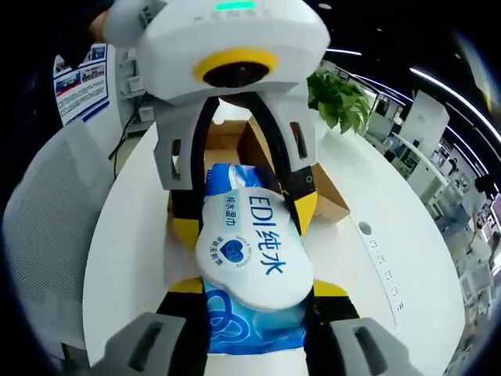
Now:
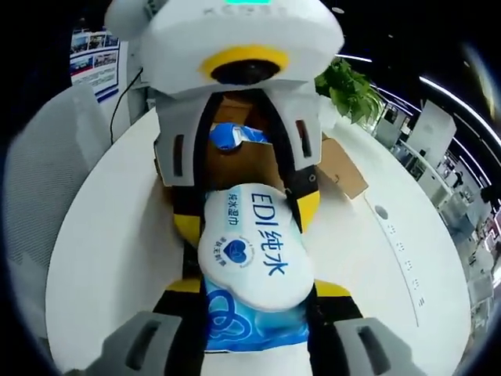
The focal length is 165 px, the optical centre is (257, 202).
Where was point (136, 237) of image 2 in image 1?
[163, 276]
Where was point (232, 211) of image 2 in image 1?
moved
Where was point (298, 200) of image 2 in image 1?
moved
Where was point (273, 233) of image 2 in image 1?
moved
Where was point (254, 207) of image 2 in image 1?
moved
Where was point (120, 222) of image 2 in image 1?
[145, 264]
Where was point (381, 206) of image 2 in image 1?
[365, 222]
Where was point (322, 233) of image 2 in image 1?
[309, 257]
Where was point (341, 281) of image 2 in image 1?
hidden
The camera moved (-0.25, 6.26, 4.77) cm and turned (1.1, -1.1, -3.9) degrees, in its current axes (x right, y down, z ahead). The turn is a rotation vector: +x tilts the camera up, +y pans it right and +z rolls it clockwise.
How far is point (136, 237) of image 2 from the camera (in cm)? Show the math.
In image 1: (163, 276)
Lens distortion: too large to triangulate
Estimated depth ≈ 15.0 cm
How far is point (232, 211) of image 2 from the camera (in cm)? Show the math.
In image 1: it moved, so can't triangulate
Estimated depth ≈ 11.7 cm
